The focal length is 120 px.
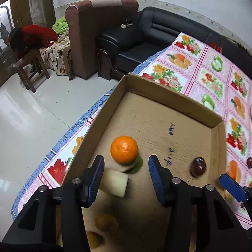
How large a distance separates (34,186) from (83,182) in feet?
0.429

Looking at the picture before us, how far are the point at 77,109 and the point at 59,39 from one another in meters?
1.185

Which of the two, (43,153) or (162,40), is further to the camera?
(162,40)

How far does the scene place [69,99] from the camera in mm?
1191

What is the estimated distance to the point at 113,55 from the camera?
1.037m

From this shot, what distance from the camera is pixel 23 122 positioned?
102.0cm

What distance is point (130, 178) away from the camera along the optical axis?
149 millimetres

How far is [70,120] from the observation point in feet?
3.495

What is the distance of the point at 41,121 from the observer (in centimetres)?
104.1

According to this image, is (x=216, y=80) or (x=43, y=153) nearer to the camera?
(x=216, y=80)

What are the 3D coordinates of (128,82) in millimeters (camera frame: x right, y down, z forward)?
(5, -76, 201)

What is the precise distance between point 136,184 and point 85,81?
1.431 metres

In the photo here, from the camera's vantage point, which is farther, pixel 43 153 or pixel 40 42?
pixel 40 42

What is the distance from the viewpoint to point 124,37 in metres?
0.939

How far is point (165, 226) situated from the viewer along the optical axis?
0.385 feet

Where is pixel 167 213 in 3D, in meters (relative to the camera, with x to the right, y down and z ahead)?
(0.059, 0.123, 0.127)

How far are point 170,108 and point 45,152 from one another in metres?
1.098

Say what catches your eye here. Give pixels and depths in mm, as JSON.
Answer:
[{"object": "orange", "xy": [124, 149], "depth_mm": 135}, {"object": "cardboard box", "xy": [168, 105], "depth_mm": 208}]
